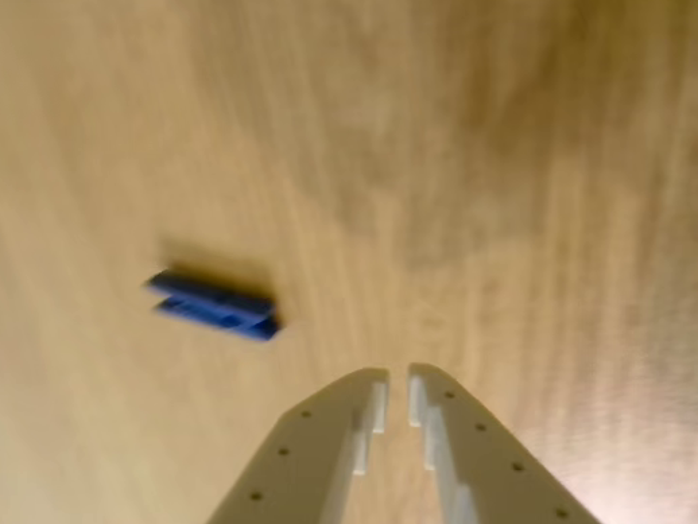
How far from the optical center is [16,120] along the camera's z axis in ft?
0.61

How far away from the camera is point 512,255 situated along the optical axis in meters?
0.13

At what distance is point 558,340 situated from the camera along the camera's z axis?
13.8 centimetres

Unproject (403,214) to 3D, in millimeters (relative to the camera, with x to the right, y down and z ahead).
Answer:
(13, -11, 142)

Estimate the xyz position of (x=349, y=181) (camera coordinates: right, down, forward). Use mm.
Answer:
(0, -19, 144)

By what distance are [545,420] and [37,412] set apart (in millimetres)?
242

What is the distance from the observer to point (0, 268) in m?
0.23

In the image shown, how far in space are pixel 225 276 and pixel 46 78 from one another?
87mm

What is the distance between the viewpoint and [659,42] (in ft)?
0.33

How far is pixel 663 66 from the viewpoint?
0.10m

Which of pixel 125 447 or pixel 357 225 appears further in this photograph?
pixel 125 447

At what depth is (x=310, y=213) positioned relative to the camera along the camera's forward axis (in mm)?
152

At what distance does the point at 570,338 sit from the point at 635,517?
6.6cm

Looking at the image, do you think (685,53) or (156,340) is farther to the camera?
(156,340)

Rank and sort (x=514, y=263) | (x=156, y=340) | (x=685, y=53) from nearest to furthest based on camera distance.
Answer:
(x=685, y=53) → (x=514, y=263) → (x=156, y=340)

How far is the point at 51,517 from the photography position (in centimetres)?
33.4

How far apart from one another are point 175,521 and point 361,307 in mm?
165

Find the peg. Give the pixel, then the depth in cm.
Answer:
[213, 303], 16.8 cm
